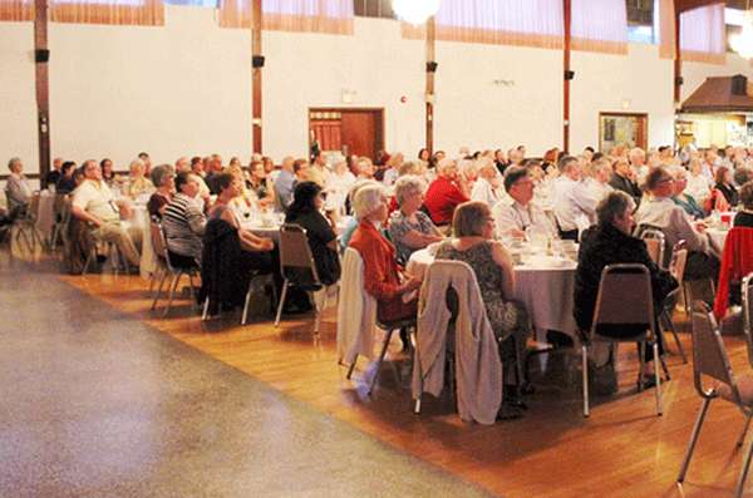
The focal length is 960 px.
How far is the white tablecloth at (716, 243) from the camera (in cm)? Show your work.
Edge pixels: (715, 228), (715, 255)
Real span ≈ 20.1 cm
Span in the image = 255 - 228 = 27 px
Depth = focal length · real span / span in the image = 960 · 20.1 / 27 = 714.7 cm
